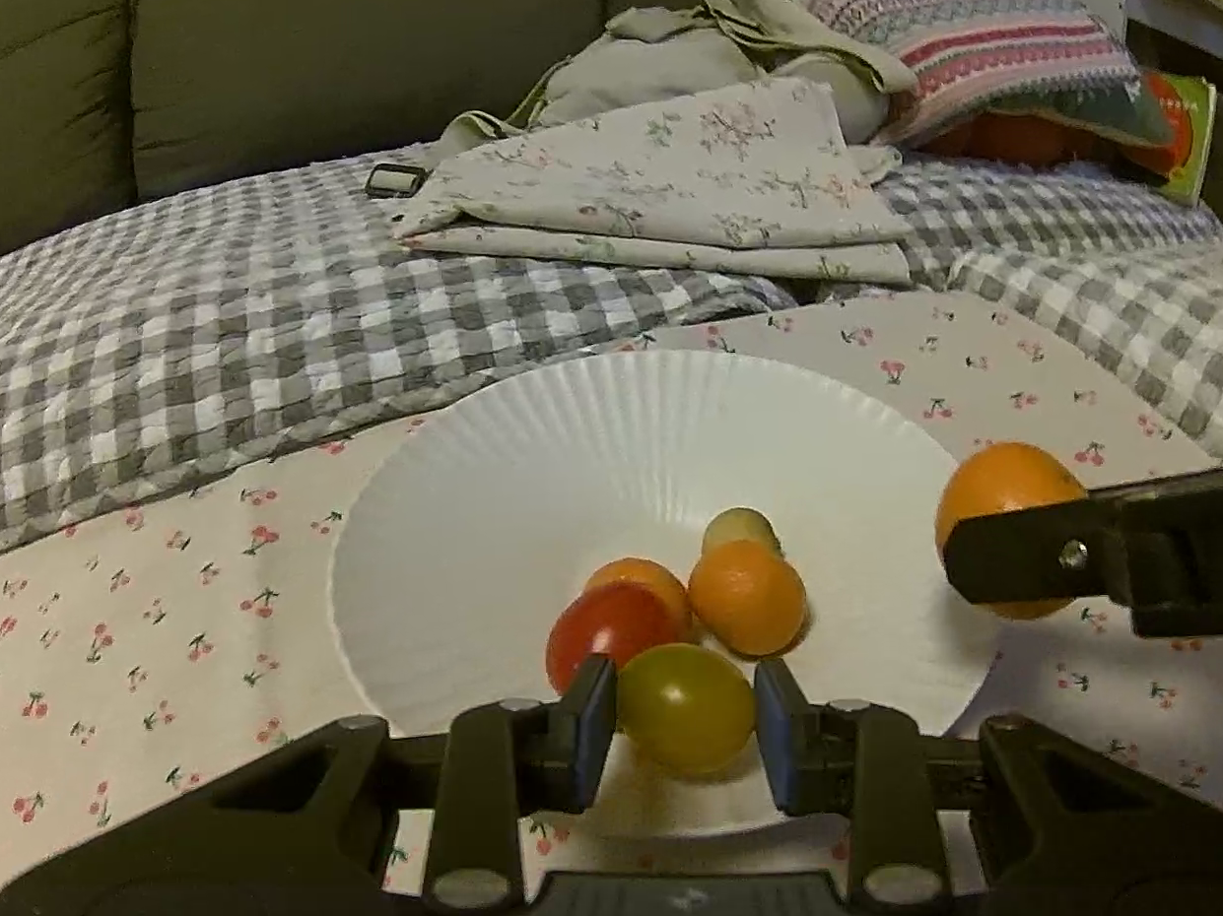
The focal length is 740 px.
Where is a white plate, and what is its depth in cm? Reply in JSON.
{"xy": [573, 466], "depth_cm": 28.1}
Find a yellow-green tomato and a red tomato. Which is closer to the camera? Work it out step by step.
Yellow-green tomato: pixel (687, 706), depth ≈ 14.5 cm
Red tomato: pixel (616, 621), depth ≈ 18.4 cm
Depths: 14.5 < 18.4
Answer: yellow-green tomato
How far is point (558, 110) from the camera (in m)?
0.576
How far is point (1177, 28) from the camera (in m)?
0.988
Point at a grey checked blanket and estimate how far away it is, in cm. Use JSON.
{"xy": [145, 351], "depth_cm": 29.9}
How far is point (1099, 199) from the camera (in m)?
0.554
